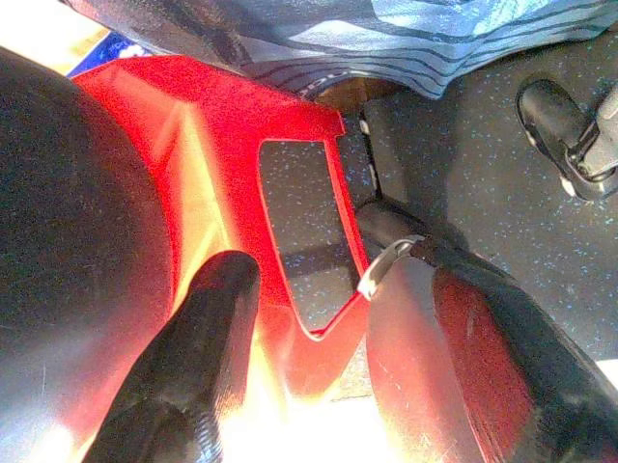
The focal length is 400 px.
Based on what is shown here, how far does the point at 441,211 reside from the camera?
24.67 inches

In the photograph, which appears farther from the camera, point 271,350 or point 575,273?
point 575,273

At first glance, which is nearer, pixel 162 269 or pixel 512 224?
pixel 162 269

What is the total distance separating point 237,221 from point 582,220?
0.559 metres

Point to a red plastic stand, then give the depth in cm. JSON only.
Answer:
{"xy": [222, 145], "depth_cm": 24.5}

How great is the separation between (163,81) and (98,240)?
0.106 m

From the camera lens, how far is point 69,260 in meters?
0.150

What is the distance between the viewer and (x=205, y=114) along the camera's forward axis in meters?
0.234

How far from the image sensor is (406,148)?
0.623 meters

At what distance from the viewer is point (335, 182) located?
603 millimetres

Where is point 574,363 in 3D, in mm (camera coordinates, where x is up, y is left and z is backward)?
(-21, -41, -61)

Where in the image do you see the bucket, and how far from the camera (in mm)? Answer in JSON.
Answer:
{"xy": [68, 251], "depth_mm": 151}

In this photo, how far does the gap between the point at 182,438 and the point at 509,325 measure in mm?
56

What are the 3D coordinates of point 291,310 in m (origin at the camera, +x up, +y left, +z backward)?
(-0.057, 0.015, -0.283)

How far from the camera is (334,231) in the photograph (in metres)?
0.636

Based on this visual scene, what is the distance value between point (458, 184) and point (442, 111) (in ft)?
0.376

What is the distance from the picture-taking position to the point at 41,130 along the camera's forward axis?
0.161m

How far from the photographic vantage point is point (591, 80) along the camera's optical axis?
0.551m

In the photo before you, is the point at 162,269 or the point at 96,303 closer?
the point at 96,303
